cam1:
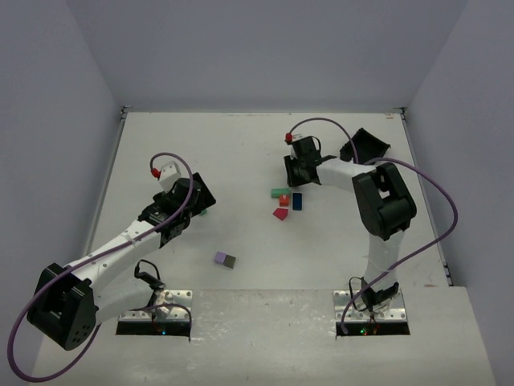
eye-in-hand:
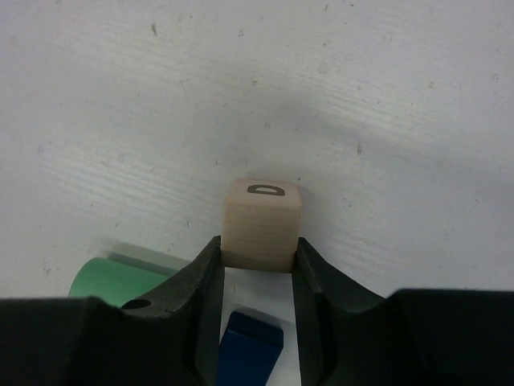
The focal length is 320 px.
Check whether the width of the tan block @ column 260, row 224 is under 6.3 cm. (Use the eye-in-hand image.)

Yes.

